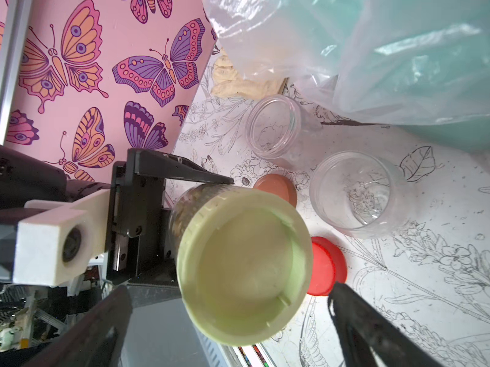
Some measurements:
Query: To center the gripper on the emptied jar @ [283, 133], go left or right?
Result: right
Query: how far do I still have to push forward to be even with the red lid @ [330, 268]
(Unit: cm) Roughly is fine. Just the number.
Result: 12
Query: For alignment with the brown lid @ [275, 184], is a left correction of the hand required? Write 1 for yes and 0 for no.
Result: 0
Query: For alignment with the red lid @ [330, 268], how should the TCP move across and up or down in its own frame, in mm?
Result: 123 right, 119 down
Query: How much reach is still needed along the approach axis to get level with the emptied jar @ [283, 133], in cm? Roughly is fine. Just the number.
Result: 19
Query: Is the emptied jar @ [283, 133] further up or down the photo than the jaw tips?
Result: up
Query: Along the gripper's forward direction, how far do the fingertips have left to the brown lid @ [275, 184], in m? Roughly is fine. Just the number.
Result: 0.25
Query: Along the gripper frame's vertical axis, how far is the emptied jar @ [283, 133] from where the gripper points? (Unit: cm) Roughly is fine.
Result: 2 up
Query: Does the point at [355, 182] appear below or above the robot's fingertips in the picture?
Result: above
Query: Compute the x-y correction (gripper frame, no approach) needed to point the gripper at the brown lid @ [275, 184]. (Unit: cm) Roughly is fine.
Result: 7 right, 8 down
